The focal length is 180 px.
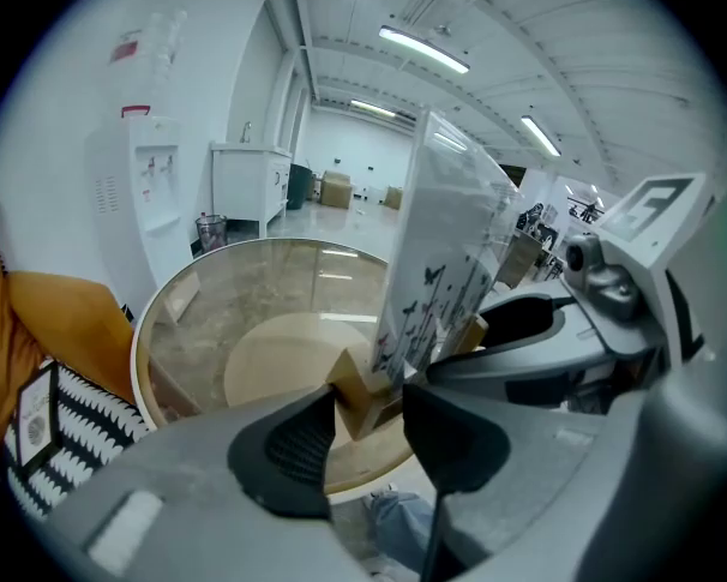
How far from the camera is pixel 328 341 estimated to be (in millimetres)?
536

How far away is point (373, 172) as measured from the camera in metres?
4.517

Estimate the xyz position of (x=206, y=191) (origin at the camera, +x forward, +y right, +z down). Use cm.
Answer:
(102.2, -119.0, -76.2)

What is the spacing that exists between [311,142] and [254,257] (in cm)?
523.8

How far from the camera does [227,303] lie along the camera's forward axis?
16.48 inches

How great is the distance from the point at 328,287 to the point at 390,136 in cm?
541.7

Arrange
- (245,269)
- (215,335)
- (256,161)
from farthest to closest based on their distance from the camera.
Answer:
1. (256,161)
2. (245,269)
3. (215,335)

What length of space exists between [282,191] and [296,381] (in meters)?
1.978

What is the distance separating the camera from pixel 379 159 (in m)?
4.321

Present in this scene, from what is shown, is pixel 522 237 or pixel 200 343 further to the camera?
pixel 522 237

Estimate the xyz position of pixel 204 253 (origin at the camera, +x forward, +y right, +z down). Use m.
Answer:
(1.040, -1.135, -0.268)

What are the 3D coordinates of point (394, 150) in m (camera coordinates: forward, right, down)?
(4.197, 0.833, -3.840)

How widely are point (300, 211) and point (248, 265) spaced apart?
2355 mm

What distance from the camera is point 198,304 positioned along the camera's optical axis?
33.0 cm

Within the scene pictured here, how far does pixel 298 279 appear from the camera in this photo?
0.560 m

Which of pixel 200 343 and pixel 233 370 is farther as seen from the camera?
pixel 233 370

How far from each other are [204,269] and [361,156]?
531.9 centimetres

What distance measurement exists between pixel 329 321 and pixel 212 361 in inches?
14.15

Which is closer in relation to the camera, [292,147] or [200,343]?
[200,343]

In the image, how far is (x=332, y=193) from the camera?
10.248ft

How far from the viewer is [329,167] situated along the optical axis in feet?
14.331

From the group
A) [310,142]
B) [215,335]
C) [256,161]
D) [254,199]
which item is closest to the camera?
[215,335]

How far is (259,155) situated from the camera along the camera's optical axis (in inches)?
40.51
